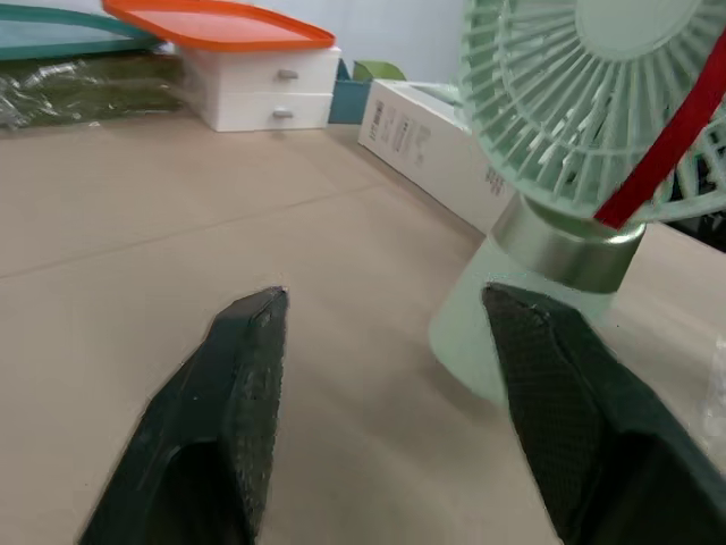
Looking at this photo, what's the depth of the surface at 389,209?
20.3 in, roughly.

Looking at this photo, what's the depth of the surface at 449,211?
22.0 in, roughly.

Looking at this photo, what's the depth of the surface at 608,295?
8.4 in, roughly.

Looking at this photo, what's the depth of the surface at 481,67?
7.1 in, roughly.

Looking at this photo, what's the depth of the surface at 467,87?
7.3 in, roughly.

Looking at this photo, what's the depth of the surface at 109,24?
19.8 in, roughly.

